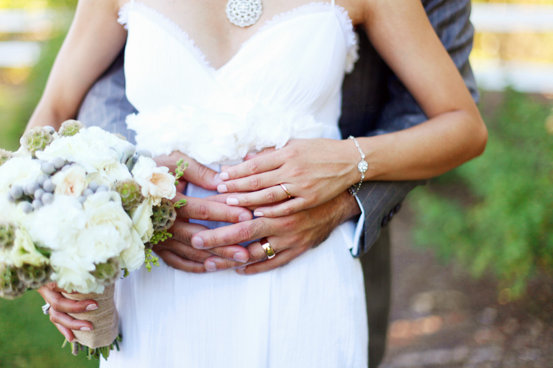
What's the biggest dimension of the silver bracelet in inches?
I make the silver bracelet about 3.0 in.
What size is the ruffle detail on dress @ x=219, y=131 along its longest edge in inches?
It's 10.3 in long.
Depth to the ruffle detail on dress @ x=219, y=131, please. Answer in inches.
Approximately 32.4 in.
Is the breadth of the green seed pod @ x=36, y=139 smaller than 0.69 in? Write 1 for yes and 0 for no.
0
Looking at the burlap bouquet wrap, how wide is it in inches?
That'd be about 2.5 in.
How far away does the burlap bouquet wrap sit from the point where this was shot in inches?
Roughly 31.7 in.
